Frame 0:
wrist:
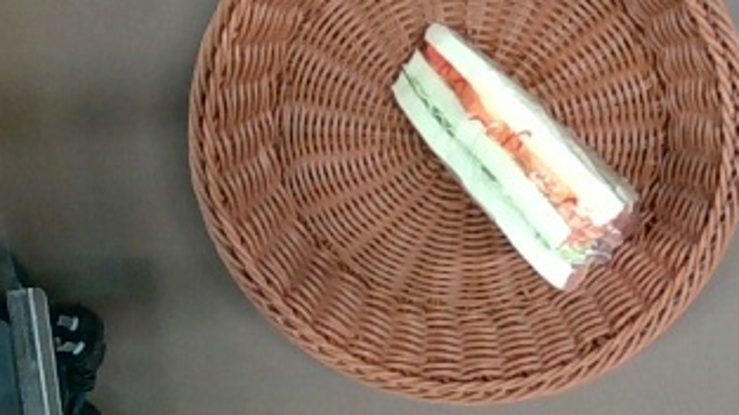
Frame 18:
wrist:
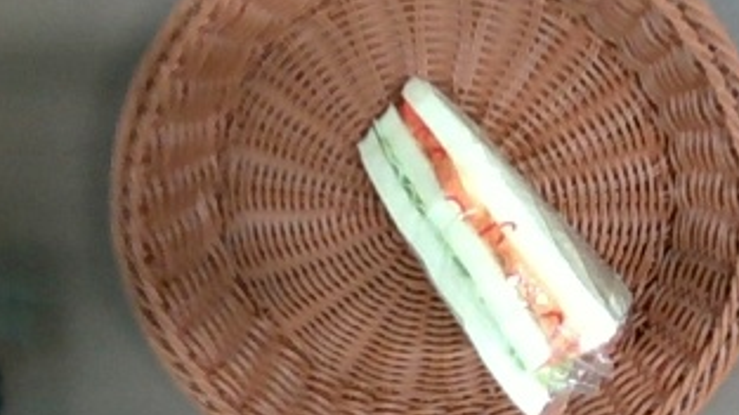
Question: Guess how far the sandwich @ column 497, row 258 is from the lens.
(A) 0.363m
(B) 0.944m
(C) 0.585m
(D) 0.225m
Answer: A

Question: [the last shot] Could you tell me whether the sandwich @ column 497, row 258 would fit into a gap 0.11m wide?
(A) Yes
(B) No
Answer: A

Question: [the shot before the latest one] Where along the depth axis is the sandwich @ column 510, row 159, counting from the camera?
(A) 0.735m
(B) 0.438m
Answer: B

